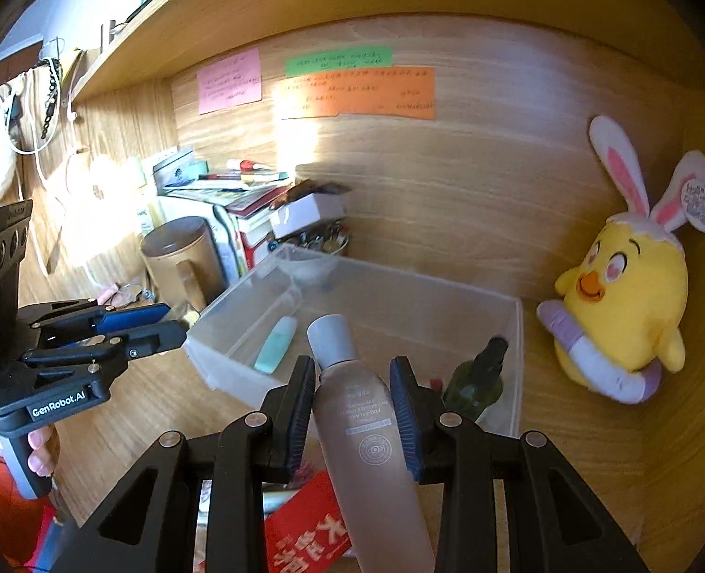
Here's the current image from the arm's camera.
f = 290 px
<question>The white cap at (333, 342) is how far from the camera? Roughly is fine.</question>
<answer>about 0.12 m</answer>
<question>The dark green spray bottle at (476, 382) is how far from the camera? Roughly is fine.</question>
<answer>about 0.18 m</answer>
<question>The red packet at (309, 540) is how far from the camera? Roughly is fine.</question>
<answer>about 0.13 m</answer>
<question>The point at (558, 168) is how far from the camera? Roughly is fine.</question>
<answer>about 0.24 m</answer>
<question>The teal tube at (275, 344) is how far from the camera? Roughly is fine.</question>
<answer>about 0.28 m</answer>
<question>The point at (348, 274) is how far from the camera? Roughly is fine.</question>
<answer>about 0.30 m</answer>
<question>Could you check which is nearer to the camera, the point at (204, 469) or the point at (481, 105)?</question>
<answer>the point at (204, 469)</answer>
